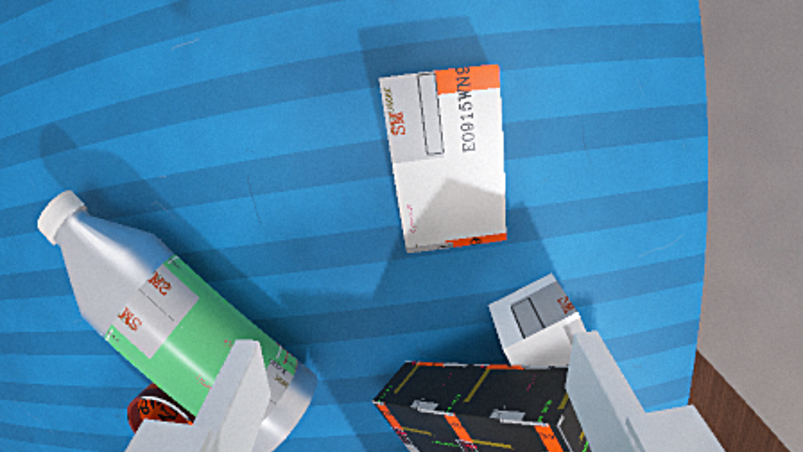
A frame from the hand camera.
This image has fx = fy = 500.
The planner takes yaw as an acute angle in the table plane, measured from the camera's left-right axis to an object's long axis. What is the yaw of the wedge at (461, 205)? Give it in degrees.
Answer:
82°
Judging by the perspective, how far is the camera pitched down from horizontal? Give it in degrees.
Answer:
73°
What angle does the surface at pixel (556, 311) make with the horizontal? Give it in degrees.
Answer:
89°
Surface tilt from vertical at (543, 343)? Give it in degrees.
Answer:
90°
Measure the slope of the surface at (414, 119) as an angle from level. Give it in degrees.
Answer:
16°
